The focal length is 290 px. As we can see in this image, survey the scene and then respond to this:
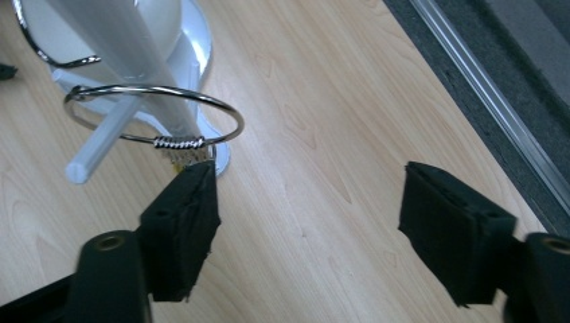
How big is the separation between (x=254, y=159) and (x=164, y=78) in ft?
0.663

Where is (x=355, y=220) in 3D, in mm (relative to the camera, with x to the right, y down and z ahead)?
(78, 64, 320)

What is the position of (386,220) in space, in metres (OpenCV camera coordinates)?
(0.113, 0.065, 0.324)

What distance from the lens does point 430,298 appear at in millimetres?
316

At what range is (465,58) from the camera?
1.107 m

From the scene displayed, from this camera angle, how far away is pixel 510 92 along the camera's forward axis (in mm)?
1104

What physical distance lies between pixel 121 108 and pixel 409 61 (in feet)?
1.161

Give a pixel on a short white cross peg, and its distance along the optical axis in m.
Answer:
[101,143], 0.096 m

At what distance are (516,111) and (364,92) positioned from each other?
3.556 ft

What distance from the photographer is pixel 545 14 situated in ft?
3.923

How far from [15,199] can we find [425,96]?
454 mm

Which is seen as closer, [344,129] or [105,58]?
[105,58]

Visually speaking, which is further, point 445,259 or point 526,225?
point 526,225

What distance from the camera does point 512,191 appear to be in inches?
13.89

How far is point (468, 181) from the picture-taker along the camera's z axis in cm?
34.7

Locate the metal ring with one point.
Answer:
(153,113)

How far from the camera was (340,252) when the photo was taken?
311 mm

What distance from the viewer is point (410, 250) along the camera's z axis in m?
0.322

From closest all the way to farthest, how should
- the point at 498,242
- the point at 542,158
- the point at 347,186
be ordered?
the point at 498,242, the point at 347,186, the point at 542,158
